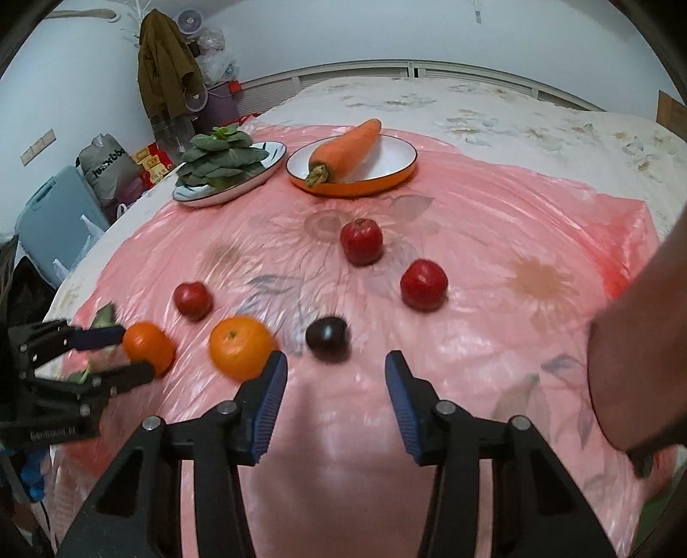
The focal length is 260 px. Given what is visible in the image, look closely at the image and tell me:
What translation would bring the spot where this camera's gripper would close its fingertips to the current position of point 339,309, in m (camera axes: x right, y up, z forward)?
(0.001, 0.022, 0.056)

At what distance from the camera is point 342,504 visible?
10.2cm

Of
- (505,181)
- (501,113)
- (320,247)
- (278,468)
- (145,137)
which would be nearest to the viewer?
(278,468)

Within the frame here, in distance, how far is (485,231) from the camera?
8.26 inches

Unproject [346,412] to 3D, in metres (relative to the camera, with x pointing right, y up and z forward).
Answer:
(0.006, -0.070, 0.137)

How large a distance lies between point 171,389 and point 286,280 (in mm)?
126

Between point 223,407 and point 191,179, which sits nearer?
point 223,407

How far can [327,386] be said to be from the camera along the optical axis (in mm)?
149

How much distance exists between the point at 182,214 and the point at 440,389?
364mm

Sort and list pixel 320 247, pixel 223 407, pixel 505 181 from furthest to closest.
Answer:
pixel 505 181, pixel 320 247, pixel 223 407

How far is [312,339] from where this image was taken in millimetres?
158

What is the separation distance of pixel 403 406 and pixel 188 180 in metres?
0.36

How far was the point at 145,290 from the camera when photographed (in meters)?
0.22

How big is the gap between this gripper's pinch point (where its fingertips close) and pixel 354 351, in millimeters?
35

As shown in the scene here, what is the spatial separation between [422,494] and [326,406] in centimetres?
7.5

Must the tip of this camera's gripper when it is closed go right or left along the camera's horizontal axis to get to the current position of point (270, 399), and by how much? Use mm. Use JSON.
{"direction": "left", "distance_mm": 24}

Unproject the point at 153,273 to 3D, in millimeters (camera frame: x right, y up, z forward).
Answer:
(-196, 16, 234)

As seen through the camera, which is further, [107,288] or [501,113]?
[501,113]

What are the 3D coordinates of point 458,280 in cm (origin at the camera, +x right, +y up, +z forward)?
(9.2, 0.6, 18.4)

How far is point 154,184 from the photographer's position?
4.164 feet

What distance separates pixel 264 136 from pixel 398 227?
371 millimetres

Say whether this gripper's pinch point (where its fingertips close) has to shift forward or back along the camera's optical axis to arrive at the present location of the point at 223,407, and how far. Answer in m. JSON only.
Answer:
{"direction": "back", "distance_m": 0.056}

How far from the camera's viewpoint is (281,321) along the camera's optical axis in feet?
0.60

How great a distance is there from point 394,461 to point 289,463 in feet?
0.19

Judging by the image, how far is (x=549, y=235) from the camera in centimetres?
19.4

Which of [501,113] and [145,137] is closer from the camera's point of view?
[501,113]

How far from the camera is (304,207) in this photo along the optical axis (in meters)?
0.27
